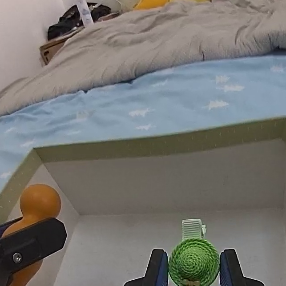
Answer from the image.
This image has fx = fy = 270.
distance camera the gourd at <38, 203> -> The gourd at <38, 203> lies at roughly 16cm from the camera.
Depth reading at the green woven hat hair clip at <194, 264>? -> Along the camera's viewing axis, the green woven hat hair clip at <194, 264> is 11cm out.
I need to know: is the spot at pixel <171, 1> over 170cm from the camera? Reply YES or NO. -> NO
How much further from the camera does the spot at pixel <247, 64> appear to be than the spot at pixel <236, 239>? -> Along the optical axis, the spot at pixel <247, 64> is offset behind the spot at pixel <236, 239> by 28cm.
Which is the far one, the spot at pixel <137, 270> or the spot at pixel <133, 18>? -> Of the two, the spot at pixel <137, 270> and the spot at pixel <133, 18>, the farther is the spot at pixel <133, 18>.
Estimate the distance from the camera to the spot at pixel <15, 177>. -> Relative to the camera, the spot at pixel <15, 177> sits at a depth of 24cm.
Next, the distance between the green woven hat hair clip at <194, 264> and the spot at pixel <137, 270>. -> The distance from the green woven hat hair clip at <194, 264> to the spot at pixel <137, 270> is 14cm.
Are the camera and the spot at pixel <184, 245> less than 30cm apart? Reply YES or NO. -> YES
